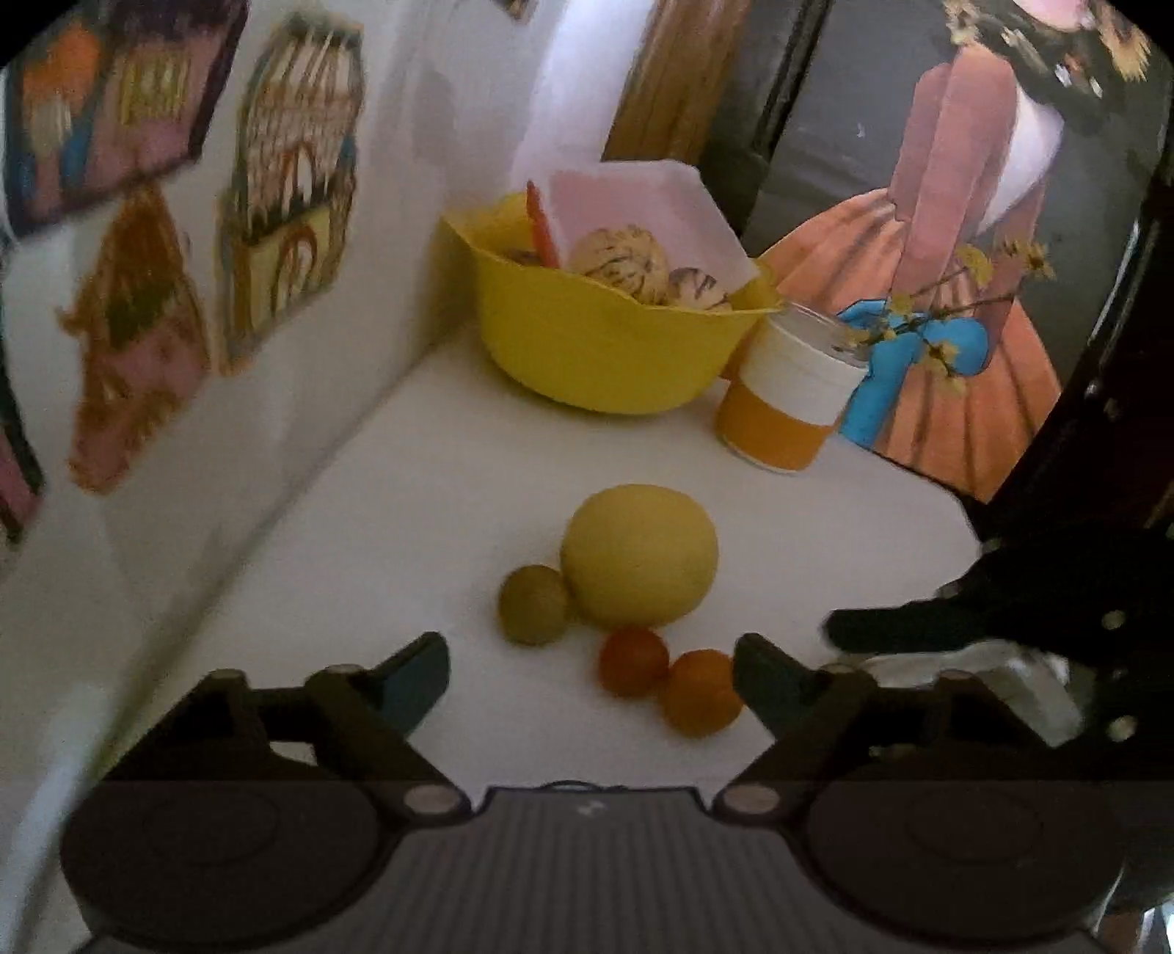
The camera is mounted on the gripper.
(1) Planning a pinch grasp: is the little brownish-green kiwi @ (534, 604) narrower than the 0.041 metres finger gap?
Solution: Yes
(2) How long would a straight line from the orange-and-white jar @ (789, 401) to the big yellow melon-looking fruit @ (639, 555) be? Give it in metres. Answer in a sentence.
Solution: That's roughly 0.194 metres.
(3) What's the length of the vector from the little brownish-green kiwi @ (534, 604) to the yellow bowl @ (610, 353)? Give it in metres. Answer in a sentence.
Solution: It's about 0.150 metres.
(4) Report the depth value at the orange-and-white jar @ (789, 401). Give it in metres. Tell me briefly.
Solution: Close to 0.320 metres.
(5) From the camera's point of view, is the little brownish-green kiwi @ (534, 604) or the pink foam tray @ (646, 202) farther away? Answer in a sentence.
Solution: I'd go with the pink foam tray.
